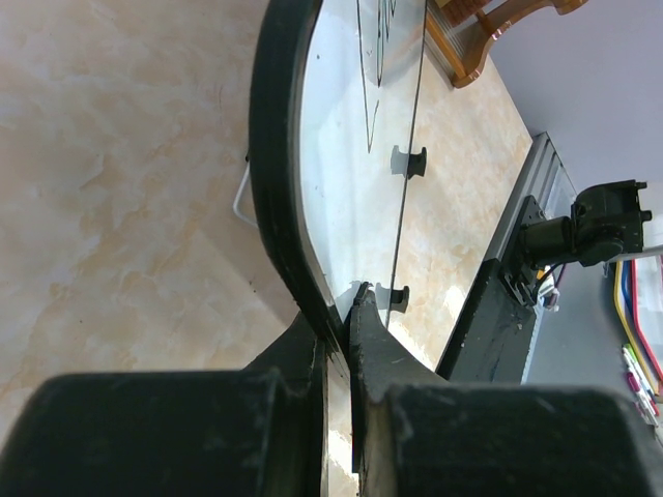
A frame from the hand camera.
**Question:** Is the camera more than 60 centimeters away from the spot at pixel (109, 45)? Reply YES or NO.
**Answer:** NO

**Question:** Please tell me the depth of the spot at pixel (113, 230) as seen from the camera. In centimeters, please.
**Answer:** 23 centimeters

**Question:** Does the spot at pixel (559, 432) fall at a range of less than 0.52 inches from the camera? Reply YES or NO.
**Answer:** NO

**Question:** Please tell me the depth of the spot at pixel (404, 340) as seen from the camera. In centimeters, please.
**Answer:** 38 centimeters

